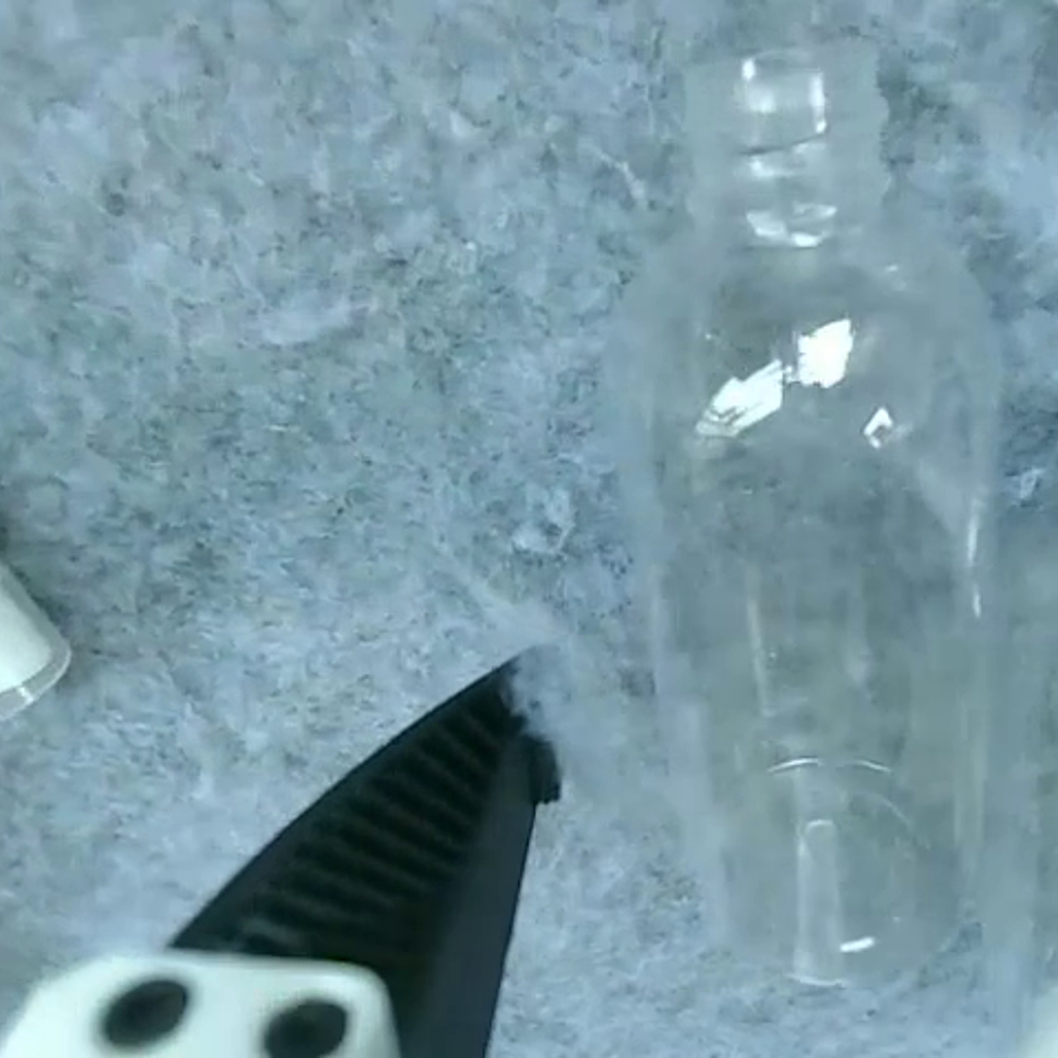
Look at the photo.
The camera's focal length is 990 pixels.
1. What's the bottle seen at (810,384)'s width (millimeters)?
~48 mm
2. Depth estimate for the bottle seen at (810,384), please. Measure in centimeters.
~11.5 cm
